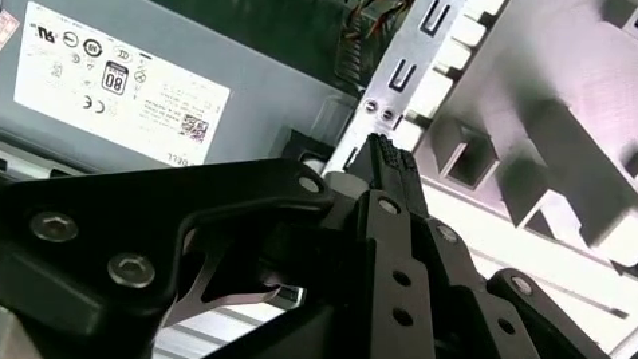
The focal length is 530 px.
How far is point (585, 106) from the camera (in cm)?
36.1
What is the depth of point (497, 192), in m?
0.40
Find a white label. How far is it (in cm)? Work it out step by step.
Position in the image: (86, 79)
Edges: (20, 50), (214, 132)
Apparent size = sqrt((214 - 20)**2 + (132 - 50)**2) = 211 px
Actual size ~ 7.8 cm
Depth = focal length * actual size / apparent size = 530 * 7.8 / 211 = 19.6 cm
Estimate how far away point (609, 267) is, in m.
0.44
